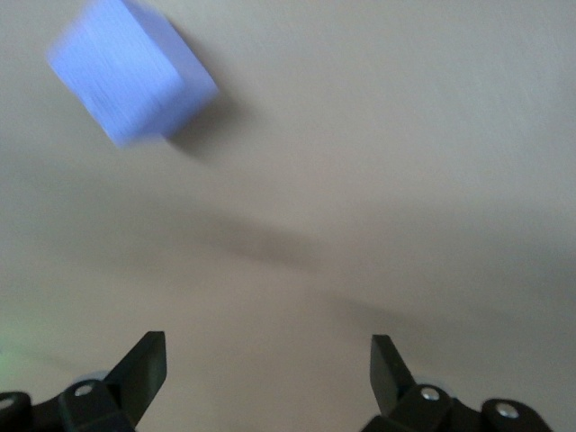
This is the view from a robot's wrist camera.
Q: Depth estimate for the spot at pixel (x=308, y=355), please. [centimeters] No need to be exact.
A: It's roughly 30 cm from the lens.
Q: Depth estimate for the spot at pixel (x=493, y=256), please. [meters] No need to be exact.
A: It's 0.25 m away.
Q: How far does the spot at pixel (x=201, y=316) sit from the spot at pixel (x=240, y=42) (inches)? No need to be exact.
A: It's about 9 in.
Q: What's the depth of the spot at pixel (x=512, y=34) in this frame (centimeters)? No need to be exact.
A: Close to 21 cm.
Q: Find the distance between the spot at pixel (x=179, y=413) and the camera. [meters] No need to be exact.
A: Estimated at 0.34 m.
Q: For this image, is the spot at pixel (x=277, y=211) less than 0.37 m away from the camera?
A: Yes.
